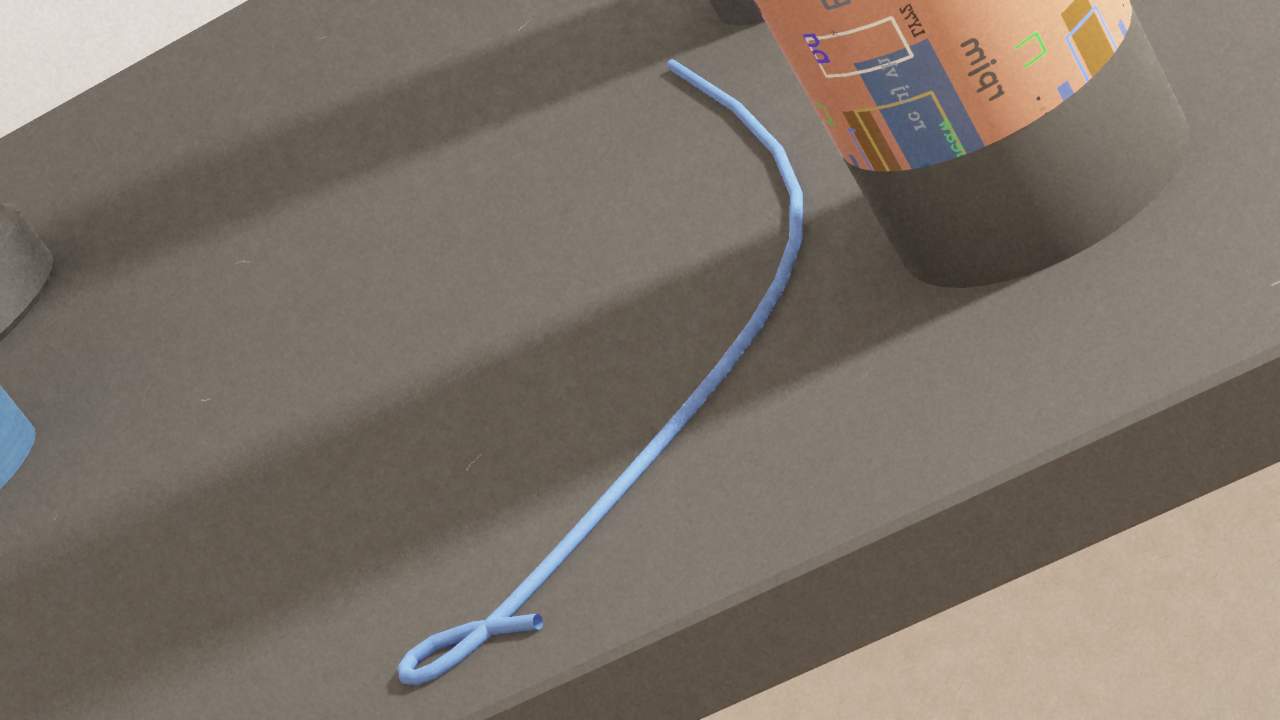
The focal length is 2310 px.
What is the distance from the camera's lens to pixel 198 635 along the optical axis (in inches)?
27.50

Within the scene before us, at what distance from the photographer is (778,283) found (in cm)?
68.0

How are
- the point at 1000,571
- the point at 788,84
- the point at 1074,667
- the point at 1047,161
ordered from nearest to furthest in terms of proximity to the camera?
the point at 1000,571 → the point at 1047,161 → the point at 788,84 → the point at 1074,667

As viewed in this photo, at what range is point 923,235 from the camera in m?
0.624

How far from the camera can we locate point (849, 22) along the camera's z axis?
0.586 meters

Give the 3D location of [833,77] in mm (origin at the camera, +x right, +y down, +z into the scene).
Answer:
(50, -74, 602)

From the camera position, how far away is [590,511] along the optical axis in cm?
62.7

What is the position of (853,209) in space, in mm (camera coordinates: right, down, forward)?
(65, -46, 702)

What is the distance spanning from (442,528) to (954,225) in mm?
175

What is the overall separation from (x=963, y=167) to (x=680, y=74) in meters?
0.273

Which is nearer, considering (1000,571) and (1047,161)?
(1000,571)

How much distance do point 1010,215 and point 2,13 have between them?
0.899m

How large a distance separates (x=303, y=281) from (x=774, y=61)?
0.206 m

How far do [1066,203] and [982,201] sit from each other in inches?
0.86

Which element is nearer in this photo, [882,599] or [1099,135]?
[882,599]

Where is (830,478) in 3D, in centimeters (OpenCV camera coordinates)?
(4.8, 3.0, 58.6)

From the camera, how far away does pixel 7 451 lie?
89.2 centimetres

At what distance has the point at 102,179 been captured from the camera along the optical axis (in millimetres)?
1169

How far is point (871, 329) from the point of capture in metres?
0.636

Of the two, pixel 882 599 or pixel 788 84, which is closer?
pixel 882 599

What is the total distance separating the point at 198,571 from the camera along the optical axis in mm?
735

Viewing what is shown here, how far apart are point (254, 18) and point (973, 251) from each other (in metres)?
0.740

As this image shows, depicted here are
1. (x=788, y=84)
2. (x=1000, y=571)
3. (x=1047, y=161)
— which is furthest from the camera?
(x=788, y=84)
